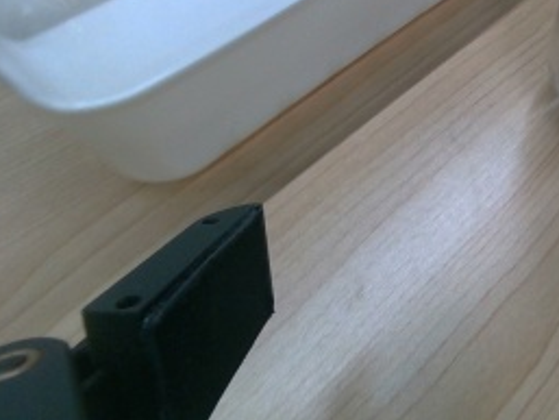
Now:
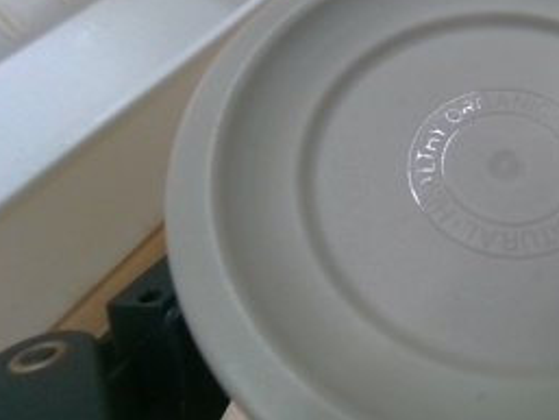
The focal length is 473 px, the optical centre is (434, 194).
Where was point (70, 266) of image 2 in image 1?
[385, 11]
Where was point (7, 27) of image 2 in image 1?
out of view
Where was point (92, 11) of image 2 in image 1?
out of view
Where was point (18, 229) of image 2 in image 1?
out of view
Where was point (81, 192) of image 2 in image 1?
out of view
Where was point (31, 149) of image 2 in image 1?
out of view
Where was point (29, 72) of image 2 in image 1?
out of view
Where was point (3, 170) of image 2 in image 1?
out of view
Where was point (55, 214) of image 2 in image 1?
out of view
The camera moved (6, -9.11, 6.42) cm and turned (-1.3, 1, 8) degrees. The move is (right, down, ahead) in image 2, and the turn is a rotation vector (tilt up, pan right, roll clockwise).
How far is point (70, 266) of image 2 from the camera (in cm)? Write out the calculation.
Match in image 1: (385, 11)
Lens distortion: small
Corrected for the turn = (385, 11) rotated by (1.3, -1, -8) degrees = (350, 7)
Parallax in x = 350 − 70 = 280 px
Pixels from centre = 350 − 434 = -84 px
Depth = (focal length × move right − pixels from centre × move ahead) / parallax = (473 × 6 − (-84) × 6.42) / 280 = (2838 − (-539.28)) / 280 = 3377.28 / 280 = 12.1 cm
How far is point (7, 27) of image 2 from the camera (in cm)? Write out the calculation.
Match in image 1: out of view, so can't triangulate
Depth ≈ 18.7 cm
